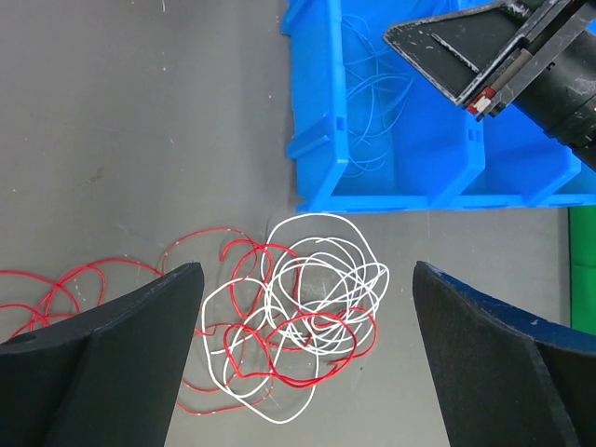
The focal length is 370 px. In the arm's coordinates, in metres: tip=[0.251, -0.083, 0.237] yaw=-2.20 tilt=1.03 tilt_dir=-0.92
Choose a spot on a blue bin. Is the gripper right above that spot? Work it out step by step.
Blue bin: at (382, 144)
Going straight down, the gripper lands at: (211, 263)
Gap right in the image ≈ 0.197 m
Gap up in the image ≈ 0.139 m
Image right, in the arm's axes = (cos(yaw), sin(yaw)) = (cos(-2.20), sin(-2.20)) = (-0.589, -0.808)
Image up, in the arm's axes = (-sin(yaw), cos(yaw)) = (0.808, -0.589)
Move = gap right · image right + gap up · image up = 0.197 · (-0.589, -0.808) + 0.139 · (0.808, -0.589) = (-0.004, -0.241) m
Goal = tip + move = (0.251, -0.083) + (-0.004, -0.241) = (0.247, -0.324) m
Length of the move = √((-0.004)² + (-0.241)²) = 0.241 m
Lined up (within 0.02 m)? 0.241 ≥ 0.02, so no
